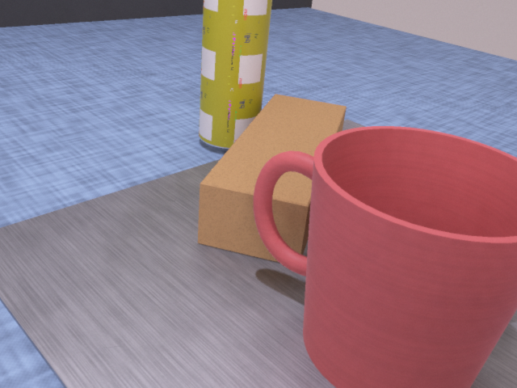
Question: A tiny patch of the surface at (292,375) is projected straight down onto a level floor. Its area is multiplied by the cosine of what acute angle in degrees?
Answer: 0 deg.

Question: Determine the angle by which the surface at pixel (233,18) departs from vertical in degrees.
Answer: 0 deg.

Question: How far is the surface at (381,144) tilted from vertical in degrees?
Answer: 4 deg.

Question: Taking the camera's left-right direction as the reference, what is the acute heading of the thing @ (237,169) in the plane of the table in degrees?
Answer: 75 deg.

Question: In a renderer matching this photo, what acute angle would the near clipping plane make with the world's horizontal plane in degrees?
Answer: 61 deg.

